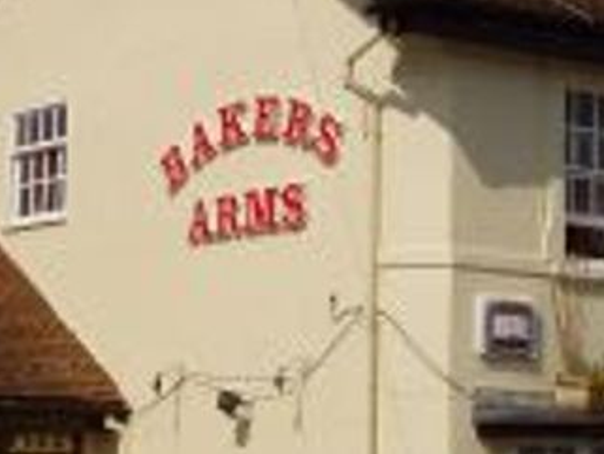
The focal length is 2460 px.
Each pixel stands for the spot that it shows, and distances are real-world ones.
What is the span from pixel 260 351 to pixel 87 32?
438cm

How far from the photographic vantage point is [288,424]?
20.8 metres

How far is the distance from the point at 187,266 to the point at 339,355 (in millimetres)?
2382

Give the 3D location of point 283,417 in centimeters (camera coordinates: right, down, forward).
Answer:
(-16, 161, 2084)

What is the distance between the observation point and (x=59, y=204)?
2443 cm

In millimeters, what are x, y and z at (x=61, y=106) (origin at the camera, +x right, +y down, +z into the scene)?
(-2363, -1183, 24347)

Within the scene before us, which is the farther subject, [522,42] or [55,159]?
[55,159]

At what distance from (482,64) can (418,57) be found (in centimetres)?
55

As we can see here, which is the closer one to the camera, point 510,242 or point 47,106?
point 510,242

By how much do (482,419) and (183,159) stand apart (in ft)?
14.1

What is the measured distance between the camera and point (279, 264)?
2103 centimetres

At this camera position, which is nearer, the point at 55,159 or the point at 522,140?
the point at 522,140

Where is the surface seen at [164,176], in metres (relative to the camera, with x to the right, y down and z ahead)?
(-1.25, -0.46, 22.60)

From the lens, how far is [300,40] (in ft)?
68.8

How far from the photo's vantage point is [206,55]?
72.8 ft

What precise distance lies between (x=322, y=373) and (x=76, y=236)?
4.25m

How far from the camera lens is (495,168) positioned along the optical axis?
2006 cm

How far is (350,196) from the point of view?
66.7 feet

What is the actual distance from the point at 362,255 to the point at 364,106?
4.05 ft

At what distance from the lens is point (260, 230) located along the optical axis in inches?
839

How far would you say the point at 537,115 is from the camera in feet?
67.0
